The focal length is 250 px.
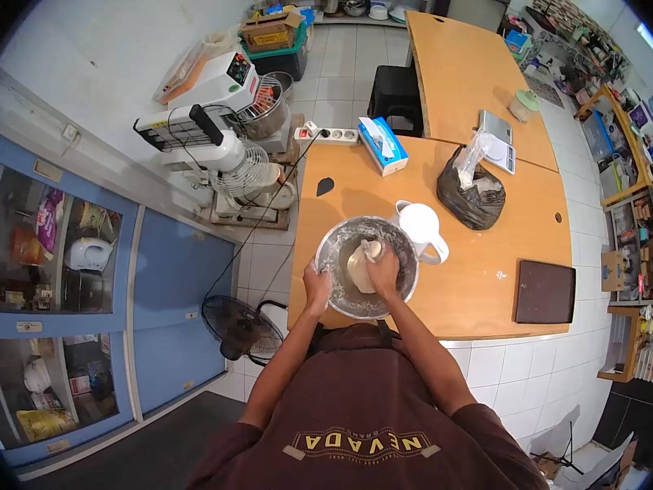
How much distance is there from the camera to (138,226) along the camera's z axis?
705 millimetres

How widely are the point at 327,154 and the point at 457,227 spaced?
525 millimetres

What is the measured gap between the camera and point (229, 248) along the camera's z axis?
148.5 centimetres

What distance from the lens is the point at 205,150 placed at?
958 mm

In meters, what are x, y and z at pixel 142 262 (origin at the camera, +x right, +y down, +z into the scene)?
(-0.672, 0.056, 0.737)

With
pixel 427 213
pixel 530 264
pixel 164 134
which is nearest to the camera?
pixel 427 213

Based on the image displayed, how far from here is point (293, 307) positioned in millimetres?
783

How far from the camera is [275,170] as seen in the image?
1252mm

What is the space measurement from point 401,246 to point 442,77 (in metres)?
0.915

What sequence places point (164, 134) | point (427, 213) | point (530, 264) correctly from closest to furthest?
point (427, 213)
point (530, 264)
point (164, 134)

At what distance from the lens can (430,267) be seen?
0.757 m

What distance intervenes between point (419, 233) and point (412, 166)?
36.4 cm

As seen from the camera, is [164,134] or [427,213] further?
[164,134]

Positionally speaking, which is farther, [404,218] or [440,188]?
[440,188]

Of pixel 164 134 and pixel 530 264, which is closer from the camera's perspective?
pixel 530 264

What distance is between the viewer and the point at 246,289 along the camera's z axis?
154.7 cm

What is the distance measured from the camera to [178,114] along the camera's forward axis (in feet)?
2.482

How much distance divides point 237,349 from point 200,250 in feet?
1.783

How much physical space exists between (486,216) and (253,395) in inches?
32.64

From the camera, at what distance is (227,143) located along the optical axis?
3.206 feet

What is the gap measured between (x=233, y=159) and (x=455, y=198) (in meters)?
0.919

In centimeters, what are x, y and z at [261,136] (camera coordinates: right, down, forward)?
(-42.4, -70.2, 148.5)

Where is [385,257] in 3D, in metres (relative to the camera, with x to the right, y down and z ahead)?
(0.133, 0.028, 0.554)
